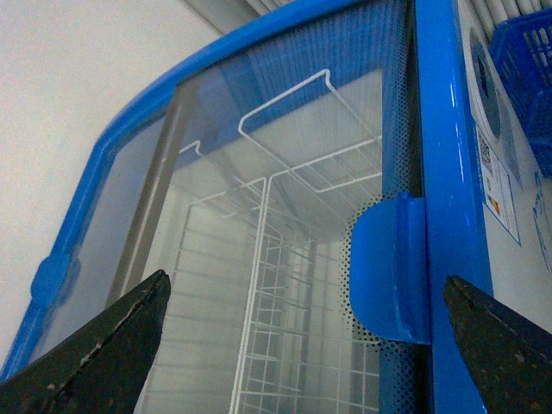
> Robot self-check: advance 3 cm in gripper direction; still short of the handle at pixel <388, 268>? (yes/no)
Yes
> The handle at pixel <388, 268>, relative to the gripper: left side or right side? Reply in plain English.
Right, I think.
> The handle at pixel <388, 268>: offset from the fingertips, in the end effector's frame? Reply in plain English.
It's 4.9 cm to the right, 4.4 cm down and 6.0 cm forward.
